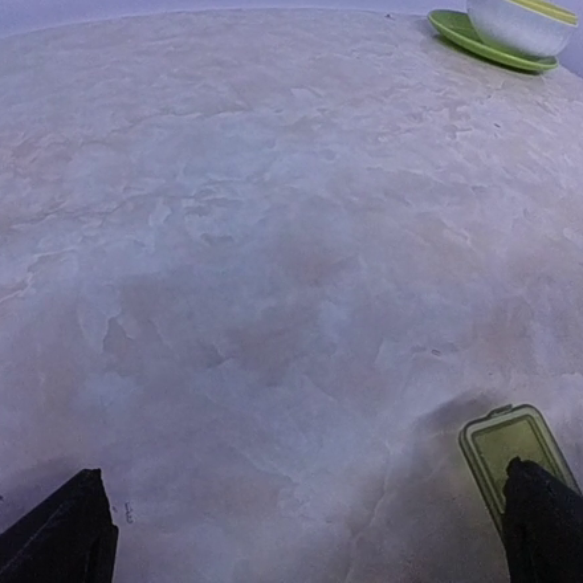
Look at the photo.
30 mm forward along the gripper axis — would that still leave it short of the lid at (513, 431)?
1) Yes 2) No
2)
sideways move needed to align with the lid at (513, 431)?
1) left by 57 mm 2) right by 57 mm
2)
